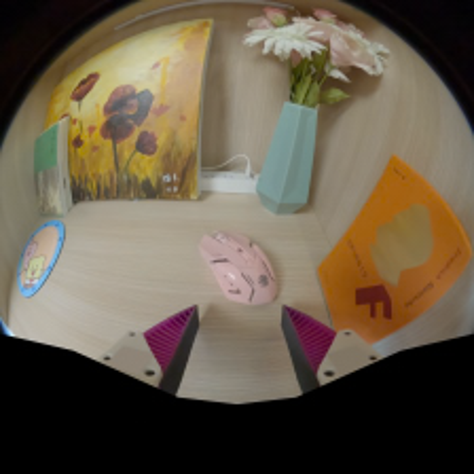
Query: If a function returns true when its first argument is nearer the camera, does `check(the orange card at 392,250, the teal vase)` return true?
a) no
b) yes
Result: b)
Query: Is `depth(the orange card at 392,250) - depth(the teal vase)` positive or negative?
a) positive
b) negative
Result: b)
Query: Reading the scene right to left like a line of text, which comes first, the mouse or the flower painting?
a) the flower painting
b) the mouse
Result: b)
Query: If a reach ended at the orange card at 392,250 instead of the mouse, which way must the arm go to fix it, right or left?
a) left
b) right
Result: a)
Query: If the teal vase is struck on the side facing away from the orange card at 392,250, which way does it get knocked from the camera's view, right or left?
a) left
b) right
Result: b)
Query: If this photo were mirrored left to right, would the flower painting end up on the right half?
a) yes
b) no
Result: a)
